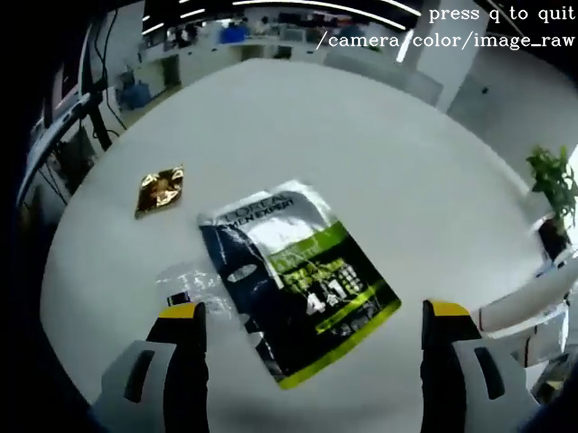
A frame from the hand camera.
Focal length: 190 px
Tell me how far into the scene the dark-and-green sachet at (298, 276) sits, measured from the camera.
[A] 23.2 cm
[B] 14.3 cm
[B]
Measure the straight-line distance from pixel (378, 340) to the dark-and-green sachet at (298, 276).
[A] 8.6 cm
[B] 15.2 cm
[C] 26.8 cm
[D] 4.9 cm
[A]
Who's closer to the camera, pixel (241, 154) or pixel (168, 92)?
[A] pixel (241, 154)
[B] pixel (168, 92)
[A]
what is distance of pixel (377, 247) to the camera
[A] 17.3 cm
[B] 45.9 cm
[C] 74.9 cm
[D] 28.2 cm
[A]
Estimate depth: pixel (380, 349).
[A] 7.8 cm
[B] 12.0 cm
[B]
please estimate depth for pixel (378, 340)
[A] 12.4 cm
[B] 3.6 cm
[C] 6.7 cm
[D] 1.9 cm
[A]
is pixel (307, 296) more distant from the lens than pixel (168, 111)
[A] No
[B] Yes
[A]
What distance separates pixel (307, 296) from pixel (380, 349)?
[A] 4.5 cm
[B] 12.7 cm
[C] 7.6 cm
[C]
